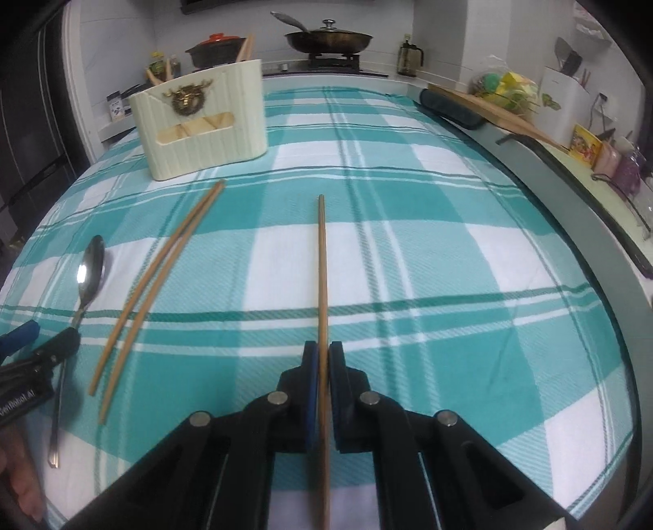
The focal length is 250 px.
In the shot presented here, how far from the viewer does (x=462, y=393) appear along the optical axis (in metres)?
0.108

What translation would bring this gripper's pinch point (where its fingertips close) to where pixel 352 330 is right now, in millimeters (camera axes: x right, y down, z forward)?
(15, -10, 5)

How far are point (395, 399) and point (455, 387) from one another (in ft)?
0.114

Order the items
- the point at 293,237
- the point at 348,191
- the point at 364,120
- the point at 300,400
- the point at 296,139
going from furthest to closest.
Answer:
the point at 364,120 → the point at 296,139 → the point at 348,191 → the point at 293,237 → the point at 300,400

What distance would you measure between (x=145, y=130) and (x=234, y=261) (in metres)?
0.215

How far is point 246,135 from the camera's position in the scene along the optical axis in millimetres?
240

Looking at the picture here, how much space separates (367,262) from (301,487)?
0.138 m

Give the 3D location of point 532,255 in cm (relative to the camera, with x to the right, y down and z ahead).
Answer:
(19.7, -2.5, 17.2)

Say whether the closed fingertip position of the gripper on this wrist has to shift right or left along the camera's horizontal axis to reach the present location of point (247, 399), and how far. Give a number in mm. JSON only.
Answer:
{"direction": "left", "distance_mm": 37}

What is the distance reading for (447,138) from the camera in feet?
1.131

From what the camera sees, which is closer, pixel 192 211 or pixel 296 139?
pixel 192 211

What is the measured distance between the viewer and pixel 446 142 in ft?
1.077

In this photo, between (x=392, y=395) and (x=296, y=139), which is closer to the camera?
(x=392, y=395)

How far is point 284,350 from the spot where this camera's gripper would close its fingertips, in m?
0.021

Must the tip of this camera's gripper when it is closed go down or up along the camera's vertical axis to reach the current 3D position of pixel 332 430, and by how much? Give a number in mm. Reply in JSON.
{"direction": "down", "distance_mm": 32}

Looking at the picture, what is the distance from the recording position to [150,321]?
13.4 cm

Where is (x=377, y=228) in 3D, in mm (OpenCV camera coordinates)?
(42, -41, 186)

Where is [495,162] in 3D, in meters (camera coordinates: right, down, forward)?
(0.281, -0.194, 0.300)

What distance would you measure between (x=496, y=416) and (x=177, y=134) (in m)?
0.370

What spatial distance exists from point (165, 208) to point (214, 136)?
0.099m

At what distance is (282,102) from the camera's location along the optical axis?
46.8cm

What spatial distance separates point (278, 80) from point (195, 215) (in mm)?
581

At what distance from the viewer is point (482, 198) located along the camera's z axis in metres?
0.224

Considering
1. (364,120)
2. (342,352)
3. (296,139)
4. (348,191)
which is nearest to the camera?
(342,352)

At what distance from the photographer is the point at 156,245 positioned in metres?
0.176

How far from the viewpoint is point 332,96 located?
1.641 ft

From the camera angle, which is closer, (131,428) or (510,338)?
(131,428)
